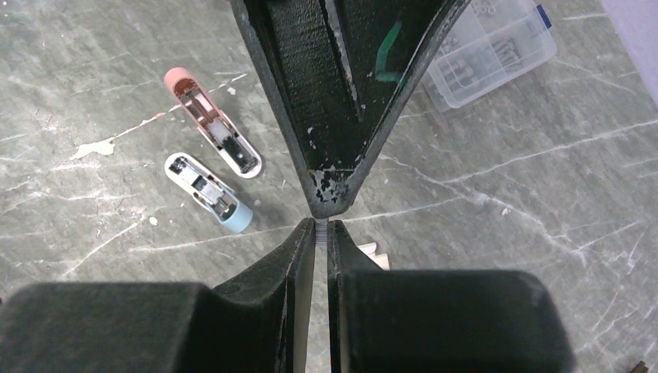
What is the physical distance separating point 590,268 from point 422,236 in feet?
0.689

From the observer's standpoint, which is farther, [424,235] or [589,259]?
[589,259]

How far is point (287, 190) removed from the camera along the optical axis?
13.02 inches

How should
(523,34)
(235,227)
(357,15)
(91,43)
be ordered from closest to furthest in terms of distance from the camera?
(357,15) < (235,227) < (91,43) < (523,34)

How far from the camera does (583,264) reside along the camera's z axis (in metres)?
0.383

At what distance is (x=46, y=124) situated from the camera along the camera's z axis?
298 mm

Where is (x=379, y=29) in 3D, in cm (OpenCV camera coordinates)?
(1.3, -4.6, 9.9)

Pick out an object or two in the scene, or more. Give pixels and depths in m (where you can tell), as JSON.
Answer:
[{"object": "blue stapler", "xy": [208, 192], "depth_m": 0.299}, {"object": "clear plastic box", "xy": [489, 51]}, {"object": "pink stapler", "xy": [212, 123], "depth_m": 0.303}]

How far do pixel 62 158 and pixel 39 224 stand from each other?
0.060 m

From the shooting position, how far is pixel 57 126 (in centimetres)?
29.9

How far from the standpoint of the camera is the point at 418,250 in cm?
35.0

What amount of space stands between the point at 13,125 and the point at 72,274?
141 millimetres

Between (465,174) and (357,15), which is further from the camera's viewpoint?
(465,174)

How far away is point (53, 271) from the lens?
290mm

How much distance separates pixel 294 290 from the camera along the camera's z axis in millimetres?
77

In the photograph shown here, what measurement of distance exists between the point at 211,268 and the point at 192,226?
1.68 inches

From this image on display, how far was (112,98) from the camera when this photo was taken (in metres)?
0.309

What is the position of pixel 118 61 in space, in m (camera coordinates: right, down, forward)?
(-0.203, -0.116, 0.312)
